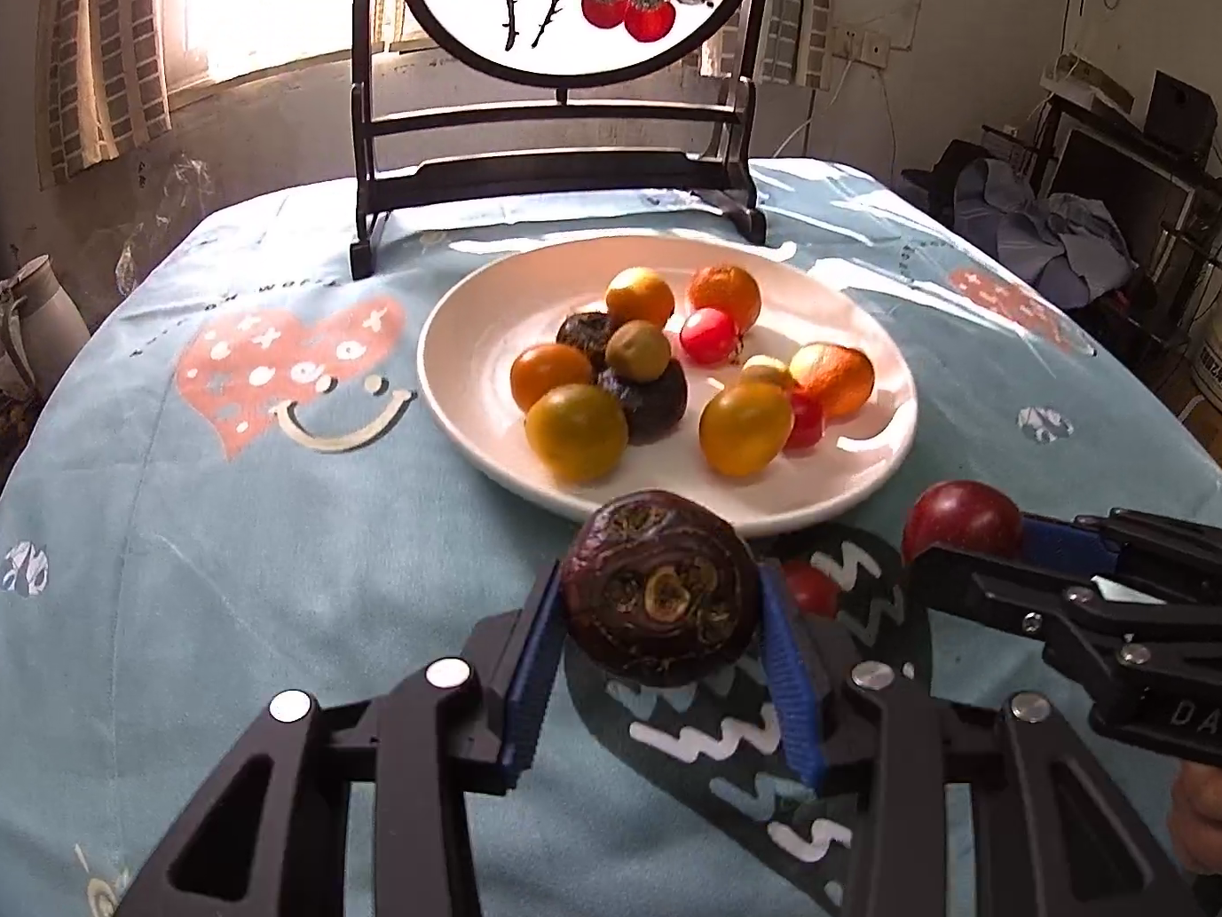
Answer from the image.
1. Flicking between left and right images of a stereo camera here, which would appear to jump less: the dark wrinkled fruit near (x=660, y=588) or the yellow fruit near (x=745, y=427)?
the yellow fruit
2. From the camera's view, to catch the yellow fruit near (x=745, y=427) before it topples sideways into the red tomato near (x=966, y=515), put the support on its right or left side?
right
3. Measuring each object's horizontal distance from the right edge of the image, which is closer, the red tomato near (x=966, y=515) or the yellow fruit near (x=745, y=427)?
the red tomato
